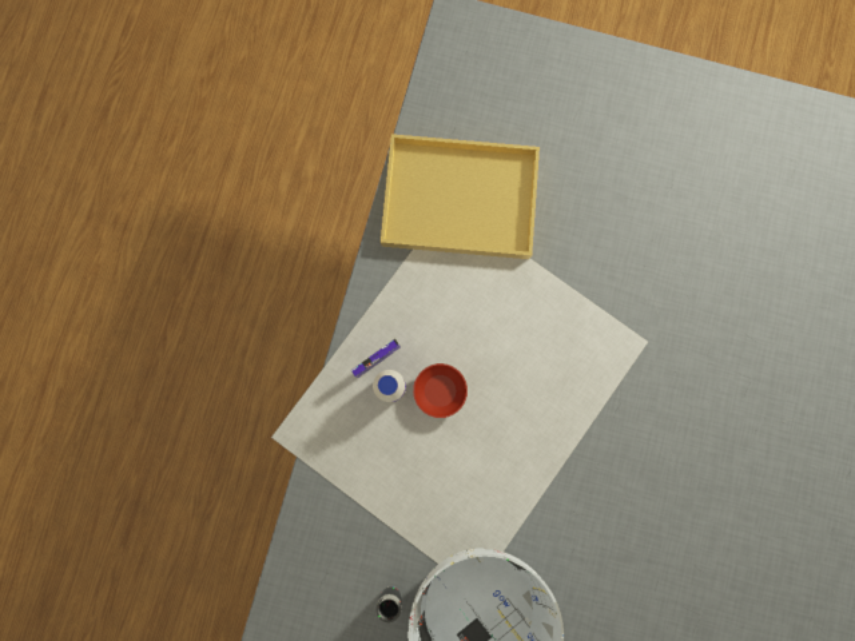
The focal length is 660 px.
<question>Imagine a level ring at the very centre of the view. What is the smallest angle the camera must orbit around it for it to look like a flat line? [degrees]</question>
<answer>82 deg.</answer>
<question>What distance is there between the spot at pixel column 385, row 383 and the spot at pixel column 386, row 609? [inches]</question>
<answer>14.0 in.</answer>
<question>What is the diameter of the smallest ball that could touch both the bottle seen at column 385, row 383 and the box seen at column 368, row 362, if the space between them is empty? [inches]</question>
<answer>0.7 in.</answer>
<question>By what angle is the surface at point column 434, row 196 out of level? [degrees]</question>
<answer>0 deg.</answer>
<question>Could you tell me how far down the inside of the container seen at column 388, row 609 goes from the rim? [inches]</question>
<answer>2.2 in.</answer>
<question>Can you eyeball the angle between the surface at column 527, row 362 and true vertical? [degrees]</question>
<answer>90 deg.</answer>
